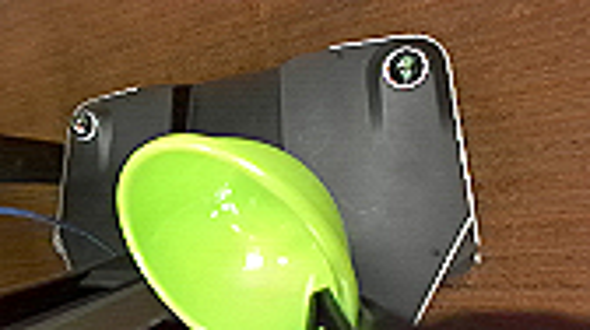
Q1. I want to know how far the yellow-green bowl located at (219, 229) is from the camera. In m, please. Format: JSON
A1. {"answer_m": 0.171}

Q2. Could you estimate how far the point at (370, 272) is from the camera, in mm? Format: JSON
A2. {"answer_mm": 387}

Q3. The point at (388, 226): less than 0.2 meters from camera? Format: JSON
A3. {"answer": false}

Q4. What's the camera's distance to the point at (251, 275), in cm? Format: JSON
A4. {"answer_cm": 16.7}

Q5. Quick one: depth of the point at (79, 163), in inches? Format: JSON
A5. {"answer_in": 22.4}

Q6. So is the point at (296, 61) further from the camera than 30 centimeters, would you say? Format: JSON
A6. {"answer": true}

